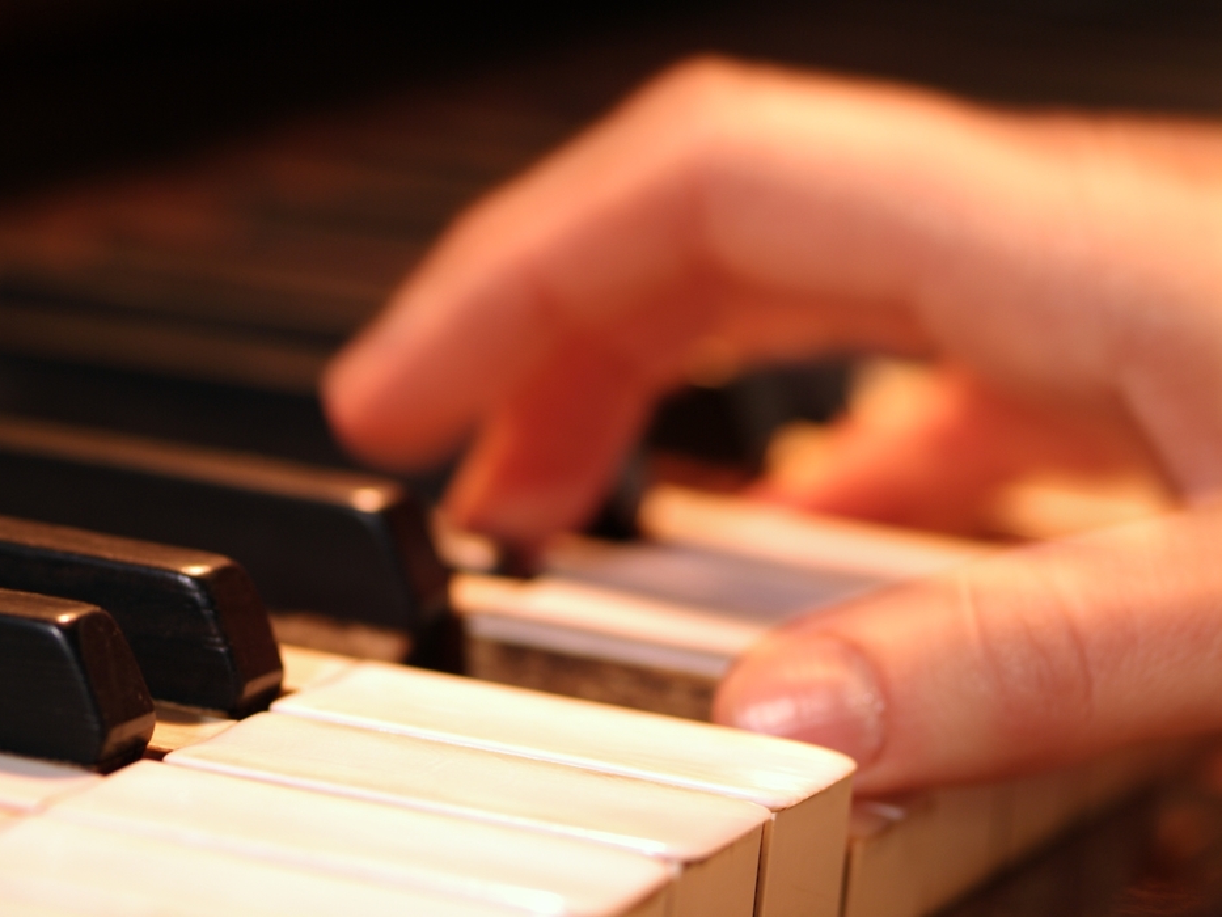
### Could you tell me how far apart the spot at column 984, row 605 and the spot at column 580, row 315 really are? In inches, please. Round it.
4 in

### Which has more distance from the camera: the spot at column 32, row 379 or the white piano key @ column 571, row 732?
the spot at column 32, row 379

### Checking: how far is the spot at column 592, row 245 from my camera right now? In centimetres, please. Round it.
32 cm

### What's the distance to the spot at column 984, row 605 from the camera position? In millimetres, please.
232 mm

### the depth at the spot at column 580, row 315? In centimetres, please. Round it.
32 cm

